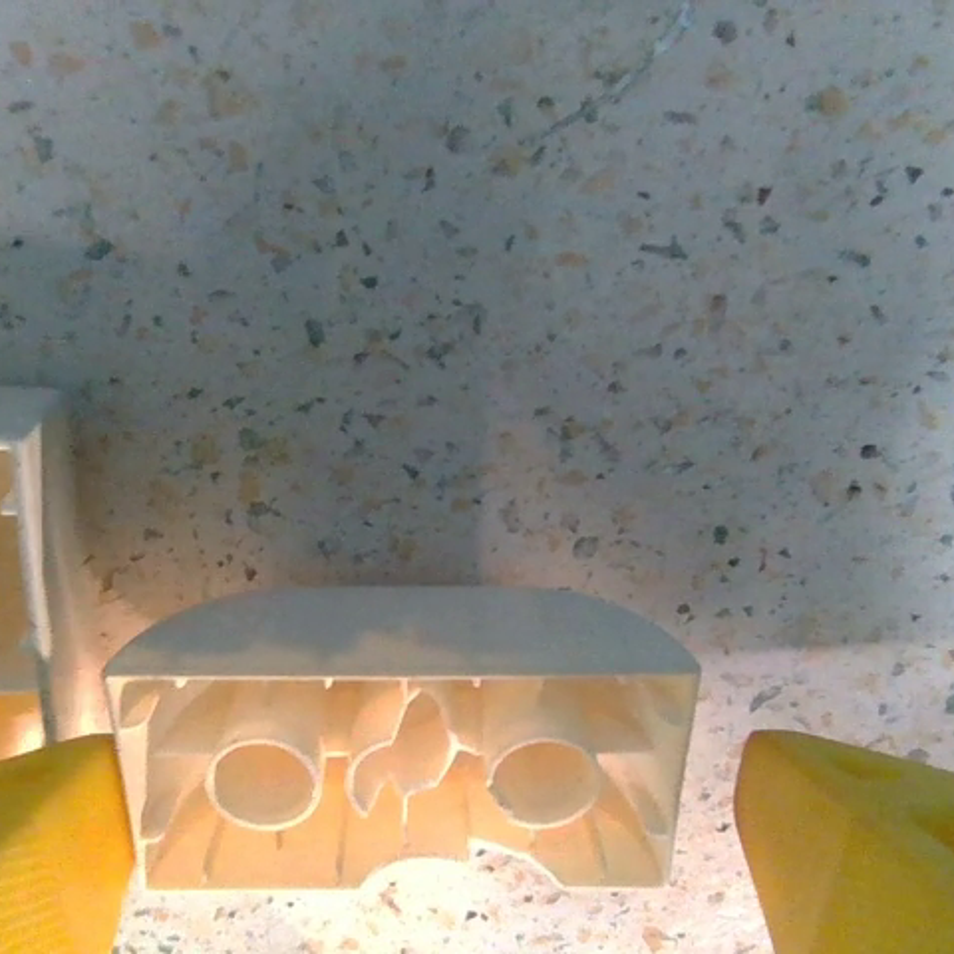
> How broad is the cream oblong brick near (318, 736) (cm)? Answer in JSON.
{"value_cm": 3.3}
